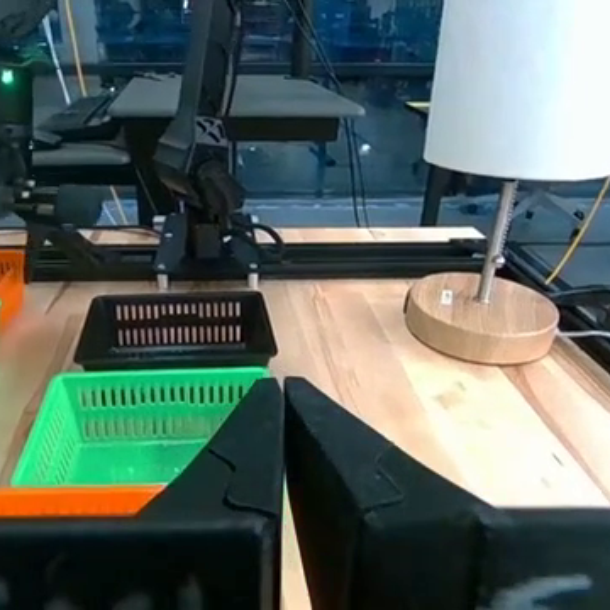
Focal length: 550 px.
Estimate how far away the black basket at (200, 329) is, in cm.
46.5
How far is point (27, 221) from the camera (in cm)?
49.6
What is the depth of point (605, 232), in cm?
330.3
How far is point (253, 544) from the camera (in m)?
0.034
